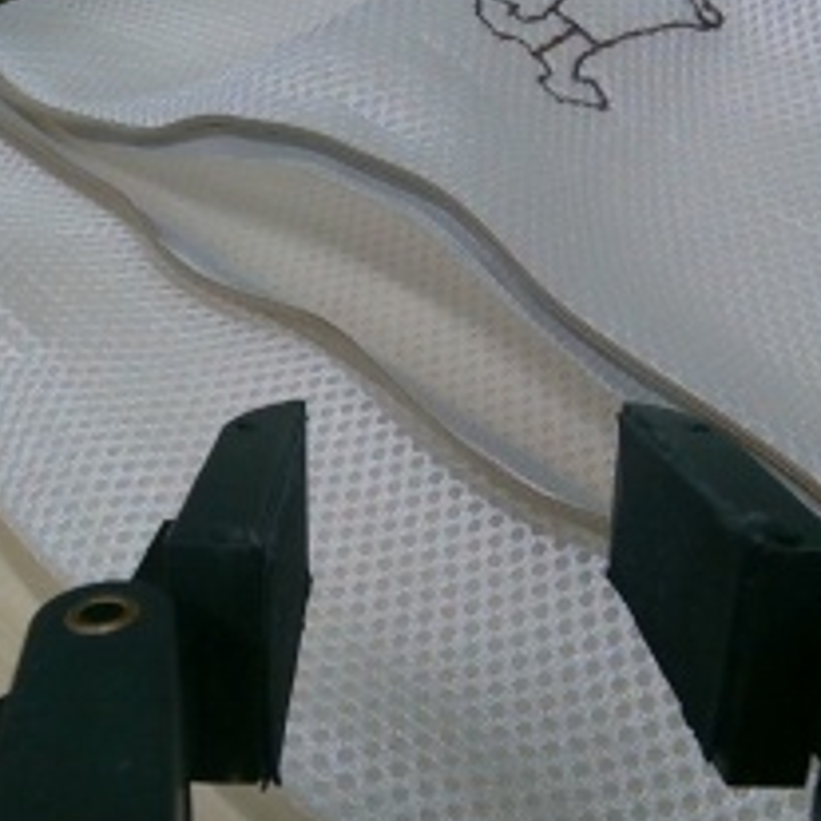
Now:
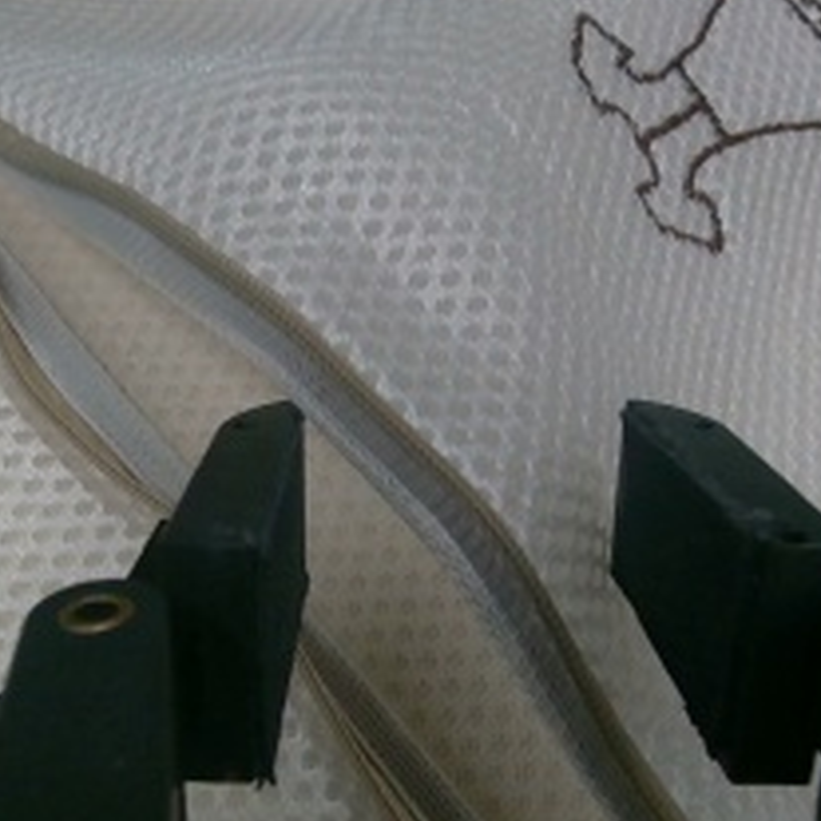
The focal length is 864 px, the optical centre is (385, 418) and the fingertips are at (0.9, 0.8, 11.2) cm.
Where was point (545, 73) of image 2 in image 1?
[458, 21]
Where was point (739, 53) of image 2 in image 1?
out of view
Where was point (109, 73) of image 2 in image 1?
[188, 91]
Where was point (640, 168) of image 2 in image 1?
[537, 68]
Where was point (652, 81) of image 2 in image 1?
[536, 20]
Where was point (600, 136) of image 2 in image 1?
[504, 53]
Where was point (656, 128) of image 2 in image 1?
[544, 45]
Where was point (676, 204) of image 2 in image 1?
[567, 85]
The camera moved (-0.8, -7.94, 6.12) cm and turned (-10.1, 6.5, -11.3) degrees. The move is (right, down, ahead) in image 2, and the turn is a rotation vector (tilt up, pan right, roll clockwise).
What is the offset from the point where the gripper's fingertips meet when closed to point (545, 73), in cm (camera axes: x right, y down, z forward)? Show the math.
In image 1: (458, 21)
Lens distortion: small
Corrected for the turn = (458, 21) rotated by (10.1, -6.5, 11.3) degrees = (462, -161)
Parallax in y = -161 − 73 = -234 px
Pixels from centre = -161 − 418 = -579 px
Depth = (focal length × move down − pixels from centre × move ahead) ÷ parallax = (864 × (-7.94) − (-579) × 6.12) ÷ (-234) = (-6860.16 − (-3543.48)) ÷ (-234) = -3316.68 ÷ (-234) = 14.2 cm
Right of the camera = (x − centre x) × depth ÷ focal length = (545 − 385) × 14.2 ÷ 864 = 2.6 cm
Down from the camera = (y − centre y) × depth ÷ focal length = (73 − 418) × 14.2 ÷ 864 = -5.7 cm
From the fingertips = (right, down, depth) − fingertips = (2.6, -5.7, 14.2) − (0.9, 0.8, 11.2) = (1.7, -6.5, 3.0) cm
If I closed now, would that point be between the fingertips? no
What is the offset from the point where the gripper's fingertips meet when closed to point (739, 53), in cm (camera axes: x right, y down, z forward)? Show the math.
In image 1: out of view, so can't triangulate
Depth by eye ≈ 16.3 cm
Right of the camera ≈ 6.8 cm
Down from the camera ≈ -7.0 cm
From the fingertips = (right, down, depth) − fingertips = (6.8, -7.0, 16.3) − (0.9, 0.8, 11.2) = (5.9, -7.8, 5.1) cm
If I closed now, would that point be between the fingertips? no
